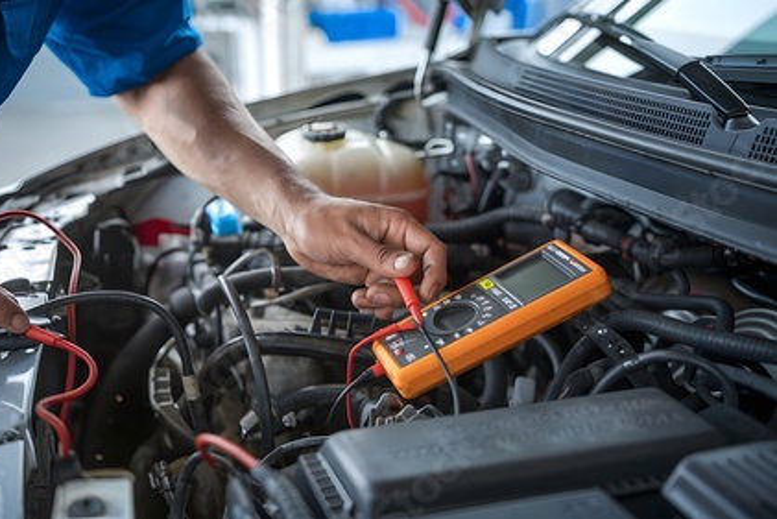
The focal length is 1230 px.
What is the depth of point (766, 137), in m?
1.224
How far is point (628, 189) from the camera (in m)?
1.356
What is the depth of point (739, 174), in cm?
120.9
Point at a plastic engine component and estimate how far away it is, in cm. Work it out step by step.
Location: (504, 455)
Endpoints: (298, 481), (715, 429)
Size in the image = √((715 − 298)² + (481 − 429)²) = 420 px
Actual size ≈ 35.3 cm
Depth = focal length × actual size / size in the image = 1230 × 35.3 / 420 = 103.4 cm
